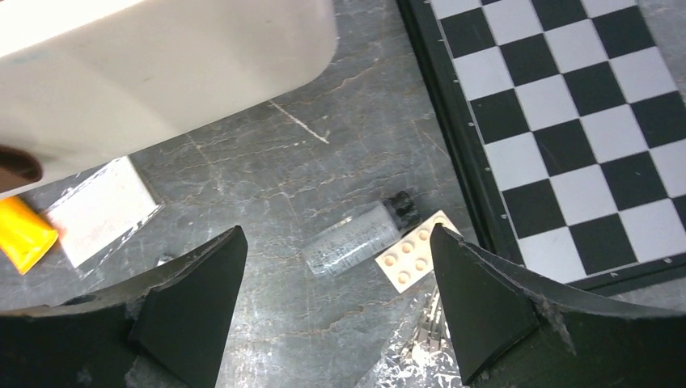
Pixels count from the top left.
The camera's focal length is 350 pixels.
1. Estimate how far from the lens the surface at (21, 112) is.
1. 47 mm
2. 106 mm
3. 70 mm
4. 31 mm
2.
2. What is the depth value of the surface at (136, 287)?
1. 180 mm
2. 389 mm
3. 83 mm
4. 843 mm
3.
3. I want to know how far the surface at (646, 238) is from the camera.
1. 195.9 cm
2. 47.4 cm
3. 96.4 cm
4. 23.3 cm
4.
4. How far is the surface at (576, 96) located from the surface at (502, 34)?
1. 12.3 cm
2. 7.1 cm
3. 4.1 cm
2.
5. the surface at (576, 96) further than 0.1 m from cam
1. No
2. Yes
2.
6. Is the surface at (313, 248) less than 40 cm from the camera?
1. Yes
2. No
1.
